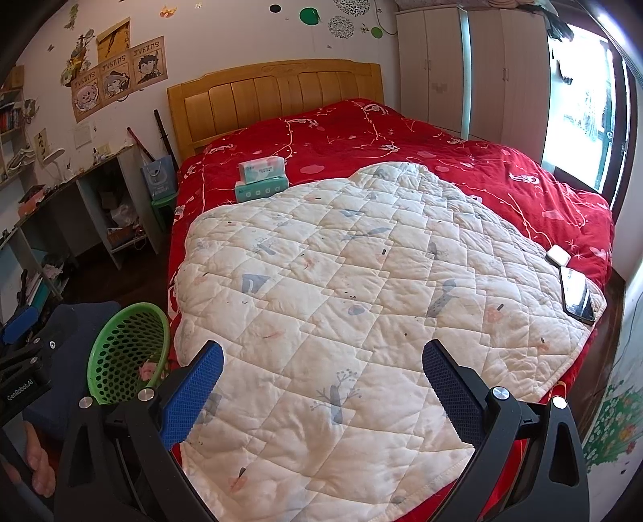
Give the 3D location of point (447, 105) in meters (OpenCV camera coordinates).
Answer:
(1.072, -1.428, 1.535)

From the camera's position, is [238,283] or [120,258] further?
[120,258]

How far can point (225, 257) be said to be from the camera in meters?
0.42

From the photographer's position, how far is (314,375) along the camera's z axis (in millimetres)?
247

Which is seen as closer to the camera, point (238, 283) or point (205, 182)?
point (238, 283)

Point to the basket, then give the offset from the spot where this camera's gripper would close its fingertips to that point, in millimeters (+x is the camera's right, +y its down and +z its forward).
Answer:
(120, 341), offset (-511, 137, 331)

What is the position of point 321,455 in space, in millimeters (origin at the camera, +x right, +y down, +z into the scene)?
(0, 166, 181)

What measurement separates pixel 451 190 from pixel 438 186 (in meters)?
0.05

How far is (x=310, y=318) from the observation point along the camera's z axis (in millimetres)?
316

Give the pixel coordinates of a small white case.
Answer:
(559,255)

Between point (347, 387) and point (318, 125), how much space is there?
160.7cm

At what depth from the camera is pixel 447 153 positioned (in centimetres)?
101.0

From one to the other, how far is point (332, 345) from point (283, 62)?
2.02 meters

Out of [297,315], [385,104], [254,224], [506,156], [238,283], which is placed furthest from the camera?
[385,104]

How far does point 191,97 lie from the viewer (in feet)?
4.03

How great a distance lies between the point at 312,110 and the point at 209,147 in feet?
2.66

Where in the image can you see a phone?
(576, 293)

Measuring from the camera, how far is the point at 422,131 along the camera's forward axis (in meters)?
1.25

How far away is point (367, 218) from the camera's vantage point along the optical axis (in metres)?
0.51

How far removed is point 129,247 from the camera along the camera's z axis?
1450 mm
